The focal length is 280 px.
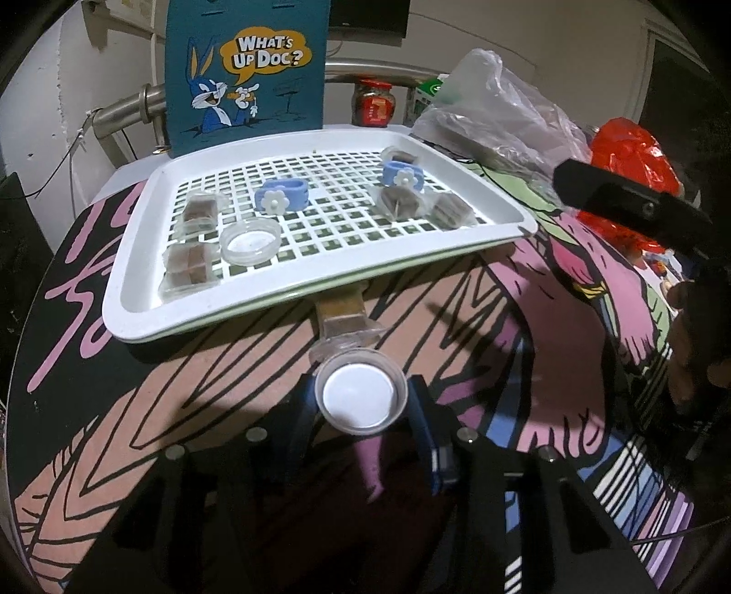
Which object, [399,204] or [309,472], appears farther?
[399,204]

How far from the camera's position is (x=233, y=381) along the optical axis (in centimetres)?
12.7

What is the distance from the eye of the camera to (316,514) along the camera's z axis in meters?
0.09

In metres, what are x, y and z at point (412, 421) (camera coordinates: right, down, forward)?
(0.019, 0.043, 0.101)

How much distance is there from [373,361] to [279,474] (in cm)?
7.7

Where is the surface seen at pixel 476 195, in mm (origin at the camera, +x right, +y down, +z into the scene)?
(113, -113, 246)

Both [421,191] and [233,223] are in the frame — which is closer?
[233,223]

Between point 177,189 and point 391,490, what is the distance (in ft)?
1.05

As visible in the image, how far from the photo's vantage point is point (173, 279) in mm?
133

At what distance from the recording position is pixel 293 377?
133mm

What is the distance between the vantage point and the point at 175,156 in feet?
1.07

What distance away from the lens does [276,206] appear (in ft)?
0.65

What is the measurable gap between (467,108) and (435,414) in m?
0.48

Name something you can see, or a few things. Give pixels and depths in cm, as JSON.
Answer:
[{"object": "little round cup", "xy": [362, 395], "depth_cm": 12.5}, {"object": "white tray", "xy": [137, 315], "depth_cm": 10.1}]

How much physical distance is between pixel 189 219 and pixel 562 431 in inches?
10.91

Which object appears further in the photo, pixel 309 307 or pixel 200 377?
pixel 309 307

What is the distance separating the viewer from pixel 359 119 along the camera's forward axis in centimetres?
46.9

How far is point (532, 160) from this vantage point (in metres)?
0.34
